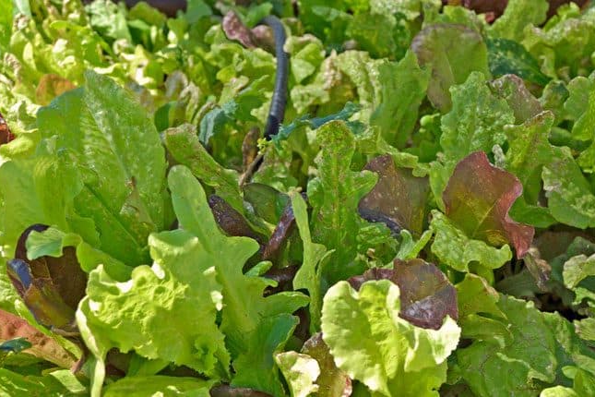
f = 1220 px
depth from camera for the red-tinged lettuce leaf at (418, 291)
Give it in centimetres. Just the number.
82.1
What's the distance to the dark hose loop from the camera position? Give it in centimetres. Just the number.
111.0
